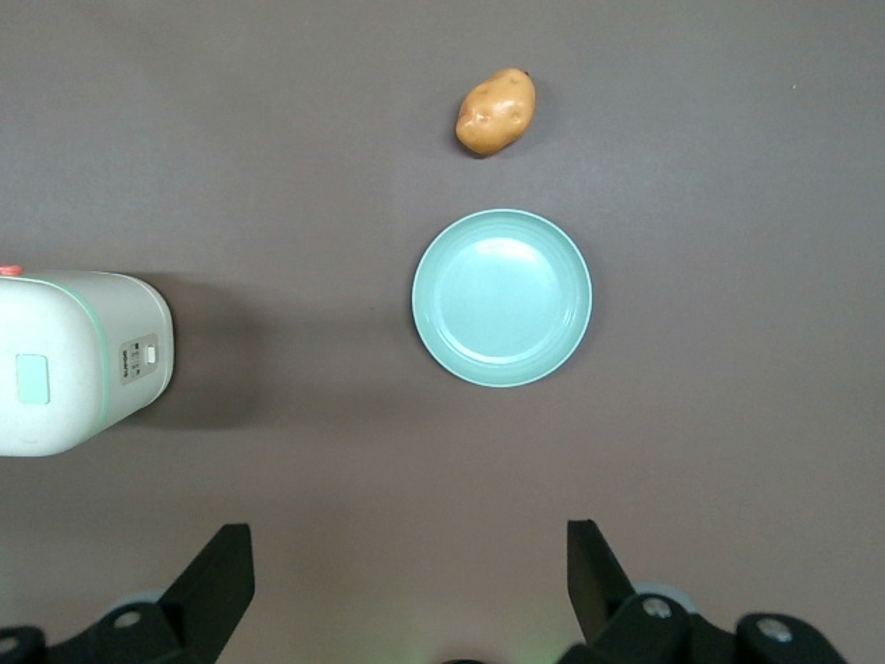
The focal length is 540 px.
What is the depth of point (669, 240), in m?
0.597
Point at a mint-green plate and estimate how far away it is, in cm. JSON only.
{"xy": [502, 289], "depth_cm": 60.6}
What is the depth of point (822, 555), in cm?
65.8
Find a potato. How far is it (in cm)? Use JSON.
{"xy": [495, 111], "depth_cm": 52.9}
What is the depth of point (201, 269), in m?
0.620
